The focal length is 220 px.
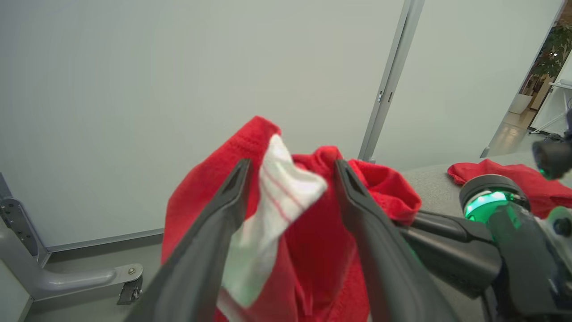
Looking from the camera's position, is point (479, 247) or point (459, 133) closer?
point (479, 247)

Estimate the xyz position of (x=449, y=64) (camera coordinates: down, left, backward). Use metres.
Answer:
(-0.329, -0.602, -0.783)

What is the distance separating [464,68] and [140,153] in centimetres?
114.1

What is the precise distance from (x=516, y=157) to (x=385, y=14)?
67.7cm

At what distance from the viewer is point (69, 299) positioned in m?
0.470

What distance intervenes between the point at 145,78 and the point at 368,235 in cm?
50.9

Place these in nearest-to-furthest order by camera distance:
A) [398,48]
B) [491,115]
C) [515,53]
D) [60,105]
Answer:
[60,105] < [398,48] < [515,53] < [491,115]

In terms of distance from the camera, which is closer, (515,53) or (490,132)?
(515,53)

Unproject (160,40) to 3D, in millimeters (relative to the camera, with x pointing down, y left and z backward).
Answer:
(-218, 243, -411)

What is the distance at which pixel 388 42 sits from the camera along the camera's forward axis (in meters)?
0.638

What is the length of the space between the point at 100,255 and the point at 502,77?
5.620 ft

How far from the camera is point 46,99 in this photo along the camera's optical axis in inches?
14.81

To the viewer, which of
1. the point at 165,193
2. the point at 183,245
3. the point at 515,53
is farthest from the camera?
the point at 515,53

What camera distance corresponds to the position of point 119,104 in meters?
0.432

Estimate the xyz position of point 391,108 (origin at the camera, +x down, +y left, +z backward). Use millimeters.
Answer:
(-162, -371, -768)

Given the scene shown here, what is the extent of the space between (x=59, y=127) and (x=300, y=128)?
21.46 inches

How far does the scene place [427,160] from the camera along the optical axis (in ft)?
3.363

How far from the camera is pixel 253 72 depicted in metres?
0.515

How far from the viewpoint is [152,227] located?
0.593 meters

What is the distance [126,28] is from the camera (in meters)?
0.380

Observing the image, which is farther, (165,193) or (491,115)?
(491,115)

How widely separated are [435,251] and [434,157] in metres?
1.122

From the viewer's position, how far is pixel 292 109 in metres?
0.607
